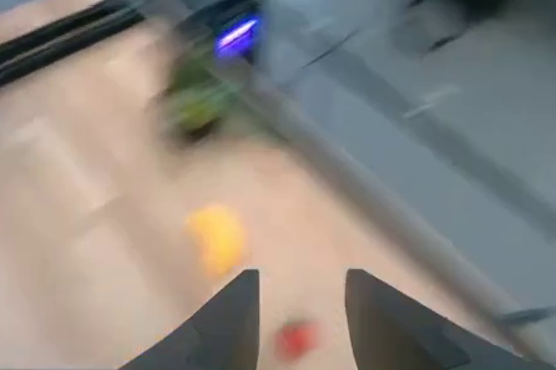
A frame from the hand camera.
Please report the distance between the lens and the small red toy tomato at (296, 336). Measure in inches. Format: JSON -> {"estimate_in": 19.1}
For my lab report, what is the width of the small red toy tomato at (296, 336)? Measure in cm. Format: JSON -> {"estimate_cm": 4.7}
